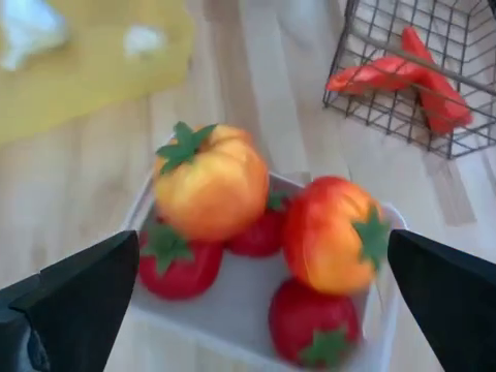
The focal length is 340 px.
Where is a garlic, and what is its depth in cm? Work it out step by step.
Pixel: (34, 26)
Edge pixels: (5, 35), (67, 32)
Size in the image = sqrt((67 - 5)^2 + (35 - 32)^2) = 62 px
Physical size: about 5.6 cm
Depth = focal length * physical size / size in the image = 340 * 5.6 / 62 = 30.7 cm
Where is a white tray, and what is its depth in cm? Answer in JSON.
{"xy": [222, 318], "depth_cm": 28.3}
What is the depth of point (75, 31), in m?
0.356
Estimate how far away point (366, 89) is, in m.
0.368
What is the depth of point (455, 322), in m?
0.079
